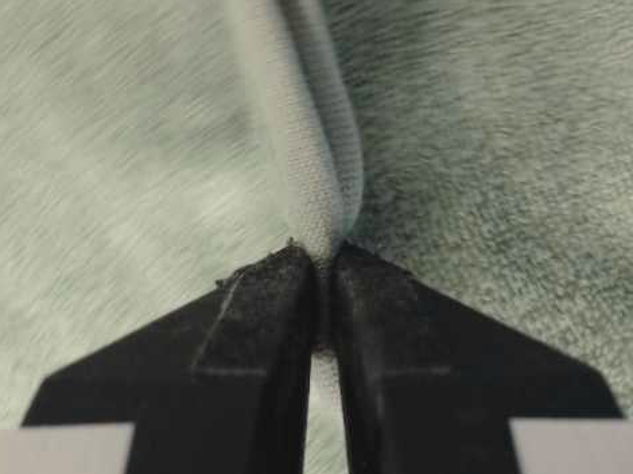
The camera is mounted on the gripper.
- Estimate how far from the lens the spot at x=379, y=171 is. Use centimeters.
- 17.2 cm.
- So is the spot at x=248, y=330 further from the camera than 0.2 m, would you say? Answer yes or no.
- No.
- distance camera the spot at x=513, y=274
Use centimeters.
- 16.9 cm.
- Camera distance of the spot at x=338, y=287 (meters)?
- 0.128 m.
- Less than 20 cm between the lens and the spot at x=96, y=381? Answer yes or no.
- Yes.
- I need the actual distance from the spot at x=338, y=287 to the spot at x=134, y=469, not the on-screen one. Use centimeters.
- 5.5 cm.
